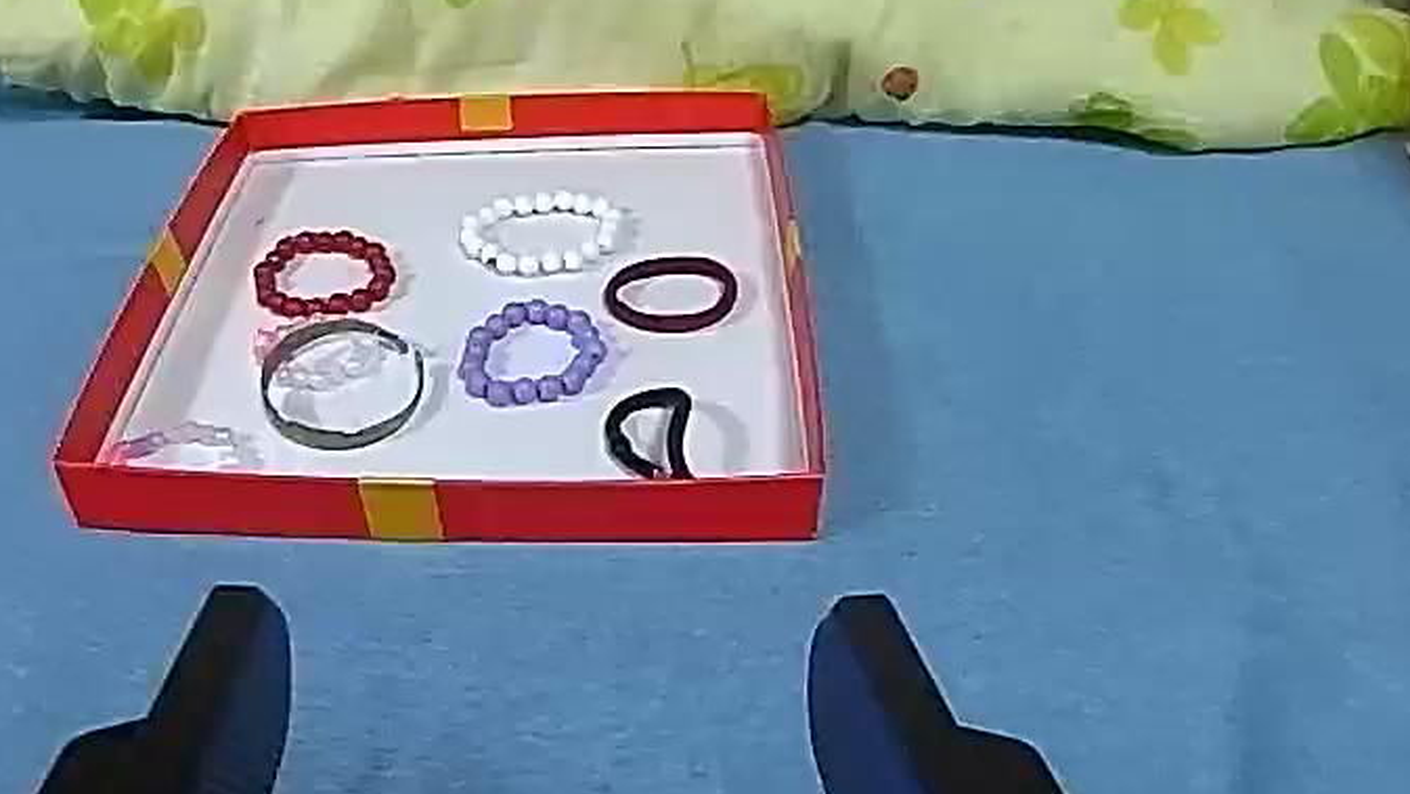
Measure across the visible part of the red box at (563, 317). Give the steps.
Real size ≈ 28.1 cm
Endpoints: (112, 324), (809, 314)
Size in pixels = √((809 − 112)² + (324 − 314)²) = 697 px
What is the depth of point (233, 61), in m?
0.656
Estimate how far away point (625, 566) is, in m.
0.411
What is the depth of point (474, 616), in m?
0.397
